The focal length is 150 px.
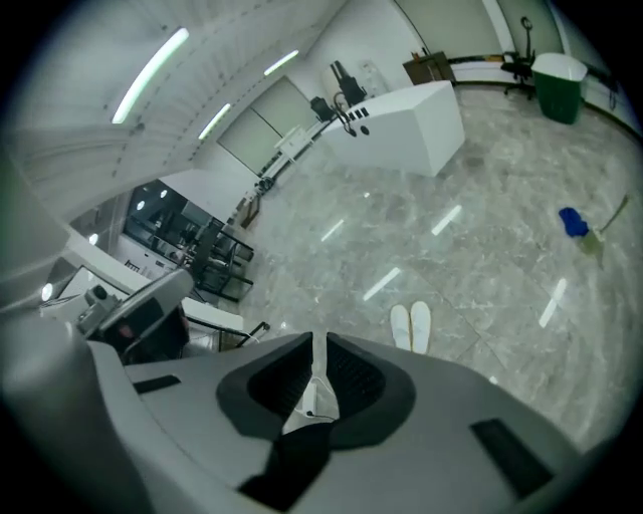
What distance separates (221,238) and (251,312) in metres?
3.128

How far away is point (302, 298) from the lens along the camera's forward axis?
4.225 ft

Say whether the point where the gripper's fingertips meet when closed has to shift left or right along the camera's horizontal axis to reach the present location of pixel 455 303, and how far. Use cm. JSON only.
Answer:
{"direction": "right", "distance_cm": 66.4}

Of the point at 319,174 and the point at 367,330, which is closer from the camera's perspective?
the point at 367,330

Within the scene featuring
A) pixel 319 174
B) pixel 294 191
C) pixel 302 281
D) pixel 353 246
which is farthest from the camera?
pixel 294 191

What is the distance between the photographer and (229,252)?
2400 millimetres

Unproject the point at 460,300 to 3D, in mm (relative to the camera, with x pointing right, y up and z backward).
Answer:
(681, -196, -572)

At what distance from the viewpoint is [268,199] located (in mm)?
4145

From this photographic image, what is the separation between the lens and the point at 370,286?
94.5cm

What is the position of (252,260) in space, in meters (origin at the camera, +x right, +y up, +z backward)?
(-1.205, -0.001, -2.541)

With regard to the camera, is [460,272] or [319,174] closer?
[460,272]

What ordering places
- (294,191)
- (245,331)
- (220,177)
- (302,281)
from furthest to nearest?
(220,177) > (294,191) > (245,331) > (302,281)

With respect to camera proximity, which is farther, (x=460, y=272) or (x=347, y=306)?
(x=347, y=306)

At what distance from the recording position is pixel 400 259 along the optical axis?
0.892 metres

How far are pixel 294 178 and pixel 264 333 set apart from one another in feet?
11.347

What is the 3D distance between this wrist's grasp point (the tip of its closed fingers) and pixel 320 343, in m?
1.002

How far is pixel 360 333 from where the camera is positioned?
2.742ft

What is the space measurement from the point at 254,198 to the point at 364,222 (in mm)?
5304

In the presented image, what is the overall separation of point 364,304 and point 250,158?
6310 millimetres

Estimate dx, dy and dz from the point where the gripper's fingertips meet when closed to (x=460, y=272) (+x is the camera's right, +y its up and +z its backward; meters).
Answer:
(0.733, -0.010, -0.517)

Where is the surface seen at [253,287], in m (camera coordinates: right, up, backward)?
(-0.951, -0.385, -2.023)

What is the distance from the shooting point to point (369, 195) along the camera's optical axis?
1.368 meters

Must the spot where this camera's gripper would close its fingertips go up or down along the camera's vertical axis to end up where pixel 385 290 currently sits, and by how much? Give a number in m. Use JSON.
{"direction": "down", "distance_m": 0.130}

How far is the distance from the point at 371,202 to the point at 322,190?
1.039 m

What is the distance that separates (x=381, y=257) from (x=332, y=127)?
66.23 inches

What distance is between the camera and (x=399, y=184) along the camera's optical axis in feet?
3.873

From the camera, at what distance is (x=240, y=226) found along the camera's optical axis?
4.418 meters
